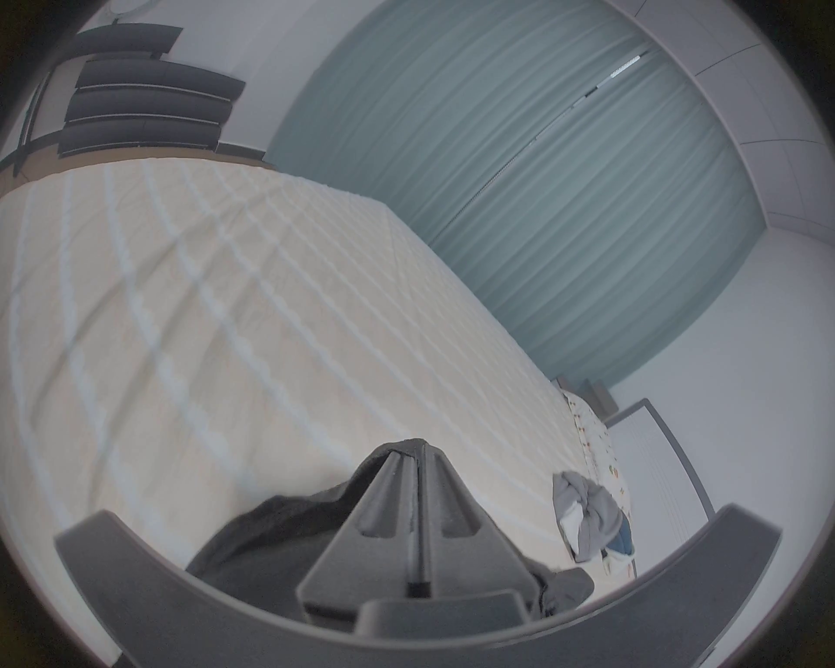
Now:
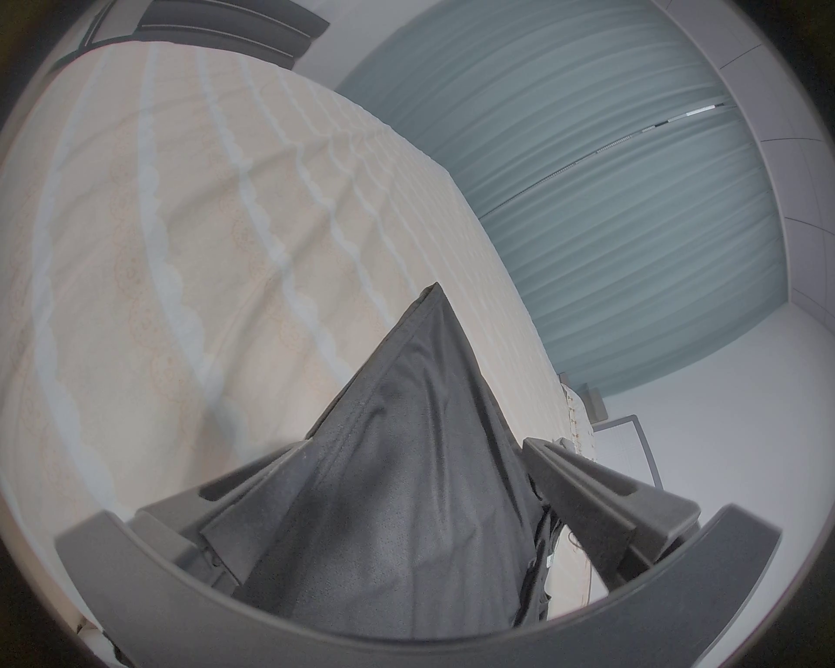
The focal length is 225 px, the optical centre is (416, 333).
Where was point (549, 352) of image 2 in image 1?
[539, 358]
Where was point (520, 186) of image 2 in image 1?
[465, 198]
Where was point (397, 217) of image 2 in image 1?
[267, 299]
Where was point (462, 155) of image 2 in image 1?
[401, 183]
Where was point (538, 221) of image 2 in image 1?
[492, 229]
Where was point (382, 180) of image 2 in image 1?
[254, 255]
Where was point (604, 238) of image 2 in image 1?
[565, 228]
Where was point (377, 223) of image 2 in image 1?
[227, 325]
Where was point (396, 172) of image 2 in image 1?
[287, 233]
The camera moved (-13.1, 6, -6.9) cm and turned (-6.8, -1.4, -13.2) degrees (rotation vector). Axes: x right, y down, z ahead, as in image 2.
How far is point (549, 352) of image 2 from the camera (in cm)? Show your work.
In image 1: (539, 358)
Lens distortion: too large to triangulate
Estimated depth ~ 153.6 cm
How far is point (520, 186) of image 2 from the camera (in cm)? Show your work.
In image 1: (465, 198)
Lens distortion: too large to triangulate
Estimated depth ~ 115.7 cm
